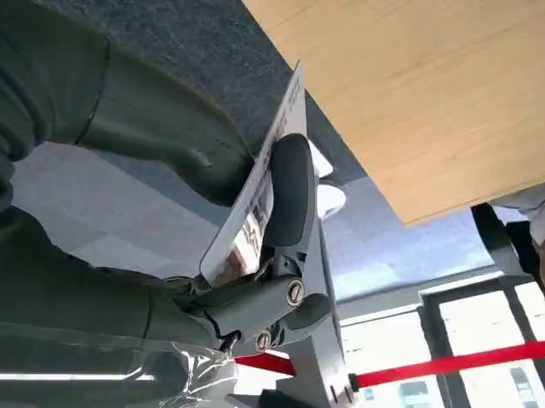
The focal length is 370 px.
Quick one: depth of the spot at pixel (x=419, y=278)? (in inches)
It's 119.3 inches away.
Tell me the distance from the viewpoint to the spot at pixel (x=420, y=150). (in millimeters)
412 millimeters, roughly.
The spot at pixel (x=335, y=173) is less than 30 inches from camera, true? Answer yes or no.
no
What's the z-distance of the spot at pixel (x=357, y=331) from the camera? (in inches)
It's roughly 135.7 inches from the lens.
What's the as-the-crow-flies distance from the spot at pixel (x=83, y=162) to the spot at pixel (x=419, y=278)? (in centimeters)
Around 262.6 centimeters, point to point.
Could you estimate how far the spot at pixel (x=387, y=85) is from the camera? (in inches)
Close to 13.0 inches.
